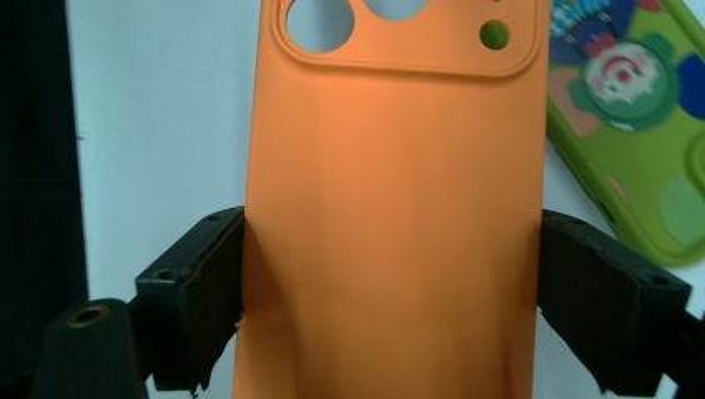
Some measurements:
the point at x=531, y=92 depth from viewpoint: 7.9cm
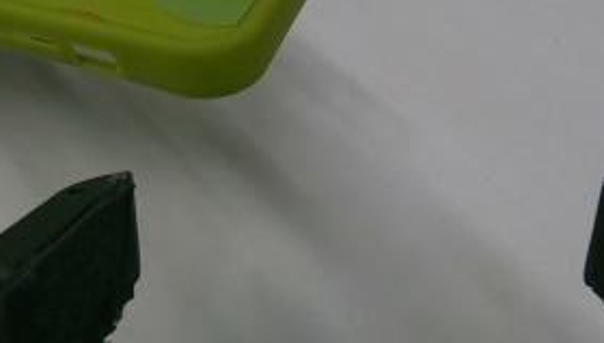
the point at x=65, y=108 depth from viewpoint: 18.4cm
